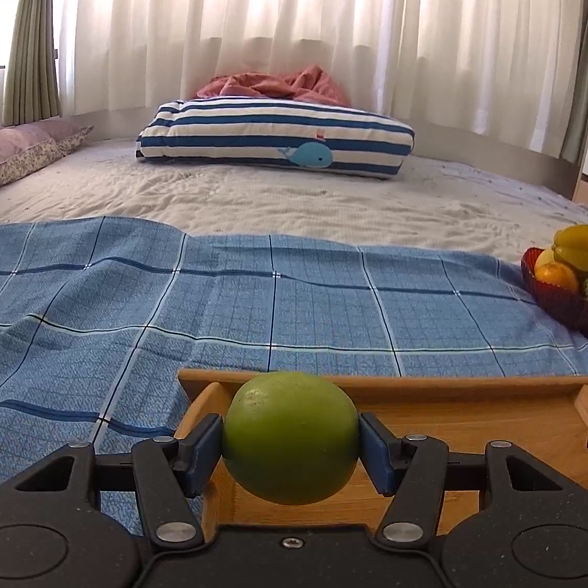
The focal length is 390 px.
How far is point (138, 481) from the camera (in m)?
0.078
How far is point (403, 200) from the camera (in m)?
0.765
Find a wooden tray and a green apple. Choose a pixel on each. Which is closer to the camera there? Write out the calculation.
Wooden tray: pixel (449, 386), depth ≈ 26.9 cm
Green apple: pixel (290, 438), depth ≈ 12.5 cm
Compare the depths: 12.5 < 26.9
Answer: green apple
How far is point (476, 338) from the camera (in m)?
0.362
